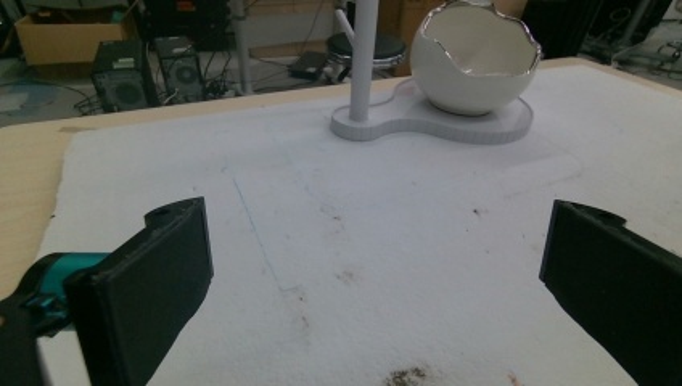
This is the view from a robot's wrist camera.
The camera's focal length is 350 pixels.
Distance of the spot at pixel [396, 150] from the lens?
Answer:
About 35.2 centimetres from the camera.
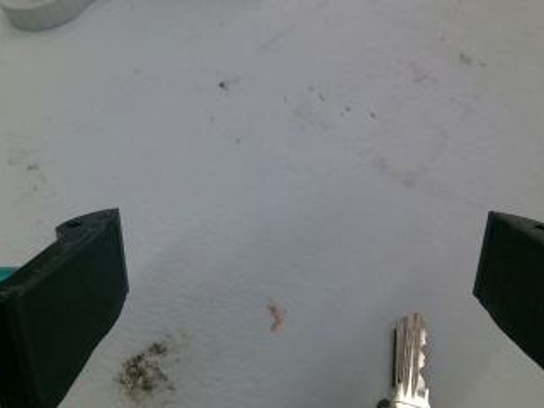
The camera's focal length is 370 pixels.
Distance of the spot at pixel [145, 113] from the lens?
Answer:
About 21.0 centimetres from the camera.
